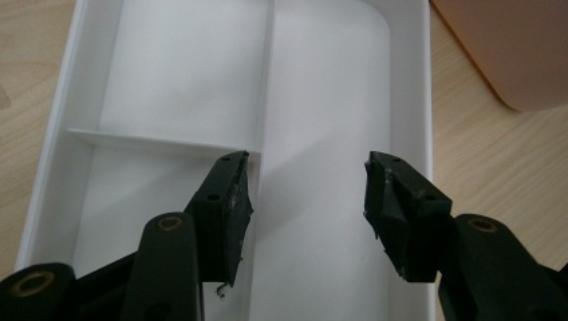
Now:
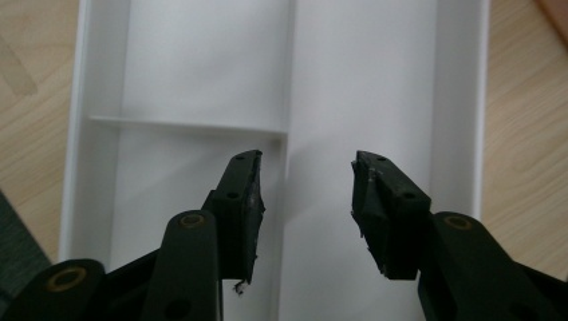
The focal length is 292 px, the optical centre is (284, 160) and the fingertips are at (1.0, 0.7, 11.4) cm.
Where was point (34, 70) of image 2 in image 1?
[9, 85]
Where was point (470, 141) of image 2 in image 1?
[423, 169]
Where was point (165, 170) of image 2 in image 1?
[137, 185]
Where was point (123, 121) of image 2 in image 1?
[101, 134]
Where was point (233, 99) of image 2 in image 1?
[210, 121]
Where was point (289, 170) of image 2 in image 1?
[262, 188]
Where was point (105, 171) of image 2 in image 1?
[75, 185]
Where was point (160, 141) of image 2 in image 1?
[134, 158]
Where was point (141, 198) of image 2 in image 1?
[110, 211]
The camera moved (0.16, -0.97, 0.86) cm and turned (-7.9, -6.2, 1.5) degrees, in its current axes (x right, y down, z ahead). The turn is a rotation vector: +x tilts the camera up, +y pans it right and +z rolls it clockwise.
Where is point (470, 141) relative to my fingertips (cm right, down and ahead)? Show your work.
Match in image 1: (423, 169)
Lens distortion: small
With the camera's turn undone = (423, 169) rotated by (7.9, 6.2, -1.5) degrees = (465, 124)
Shift in y = 124 − 141 = -17 px
Pixels from centre = 124 − 160 = -36 px
Depth = (focal length × move down − pixels from centre × move ahead) ÷ shift = (292 × (-0.97) − (-36) × 0.86) ÷ (-17) = (-283.24 − (-30.96)) ÷ (-17) = -252.28 ÷ (-17) = 14.8 cm
Right of the camera ≈ 9.6 cm
Down from the camera ≈ -1.0 cm
Offset = (right, down, depth) − fingertips = (9.6, -1.0, 14.8) − (1.0, 0.7, 11.4) = (8.6, -1.7, 3.4) cm
Is that point where the fingertips would close? no
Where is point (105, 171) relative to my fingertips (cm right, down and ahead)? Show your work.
Match in image 1: (75, 185)
Lens distortion: small
With the camera's turn undone = (75, 185) rotated by (7.9, 6.2, -1.5) degrees = (120, 149)
Shift in y = 149 − 171 = -22 px
Pixels from centre = 149 − 160 = -11 px
Depth = (focal length × move down − pixels from centre × move ahead) ÷ shift = (292 × (-0.97) − (-11) × 0.86) ÷ (-22) = (-283.24 − (-9.46)) ÷ (-22) = -273.78 ÷ (-22) = 12.4 cm
Right of the camera = (x − centre x) × depth ÷ focal length = (105 − 284) × 12.4 ÷ 292 = -7.6 cm
Down from the camera = (y − centre y) × depth ÷ focal length = (171 − 160) × 12.4 ÷ 292 = 0.5 cm
Offset = (right, down, depth) − fingertips = (-7.6, 0.5, 12.4) − (1.0, 0.7, 11.4) = (-8.6, -0.2, 1.0) cm
Is that point where the fingertips would close? no
